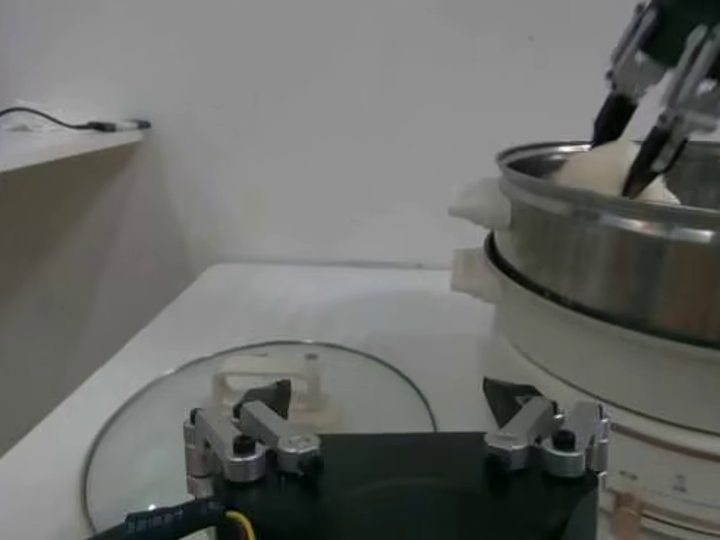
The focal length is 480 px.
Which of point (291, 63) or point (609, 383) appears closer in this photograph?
point (609, 383)

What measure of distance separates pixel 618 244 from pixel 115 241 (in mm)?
772

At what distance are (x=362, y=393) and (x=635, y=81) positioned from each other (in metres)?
0.34

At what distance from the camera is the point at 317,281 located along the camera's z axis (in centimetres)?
71.2

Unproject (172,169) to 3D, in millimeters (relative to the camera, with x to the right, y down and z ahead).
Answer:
(-291, -155, 749)

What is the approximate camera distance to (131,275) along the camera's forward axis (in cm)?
82.3

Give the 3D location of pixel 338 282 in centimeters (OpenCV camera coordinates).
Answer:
(-3.2, 1.8, 70.6)

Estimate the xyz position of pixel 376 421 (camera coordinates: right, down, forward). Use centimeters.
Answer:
(1.4, 13.2, 41.9)

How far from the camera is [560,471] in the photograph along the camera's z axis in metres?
0.15

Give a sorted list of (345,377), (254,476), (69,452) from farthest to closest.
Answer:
1. (345,377)
2. (69,452)
3. (254,476)

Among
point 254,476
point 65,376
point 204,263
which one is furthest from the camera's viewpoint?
point 65,376

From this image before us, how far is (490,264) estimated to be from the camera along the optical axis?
37.3 centimetres

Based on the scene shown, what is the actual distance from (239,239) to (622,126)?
0.57 meters

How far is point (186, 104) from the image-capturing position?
712mm

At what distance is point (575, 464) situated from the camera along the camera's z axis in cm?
15.2

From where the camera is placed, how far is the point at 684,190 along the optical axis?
1.431 ft

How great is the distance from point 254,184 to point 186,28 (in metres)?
0.23

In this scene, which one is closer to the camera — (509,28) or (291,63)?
(509,28)

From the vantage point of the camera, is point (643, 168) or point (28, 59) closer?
point (643, 168)

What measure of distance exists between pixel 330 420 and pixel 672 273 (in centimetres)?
26.8

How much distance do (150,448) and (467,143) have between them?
21.18 inches

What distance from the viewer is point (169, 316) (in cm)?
61.4

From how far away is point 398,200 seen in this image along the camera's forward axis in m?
0.72
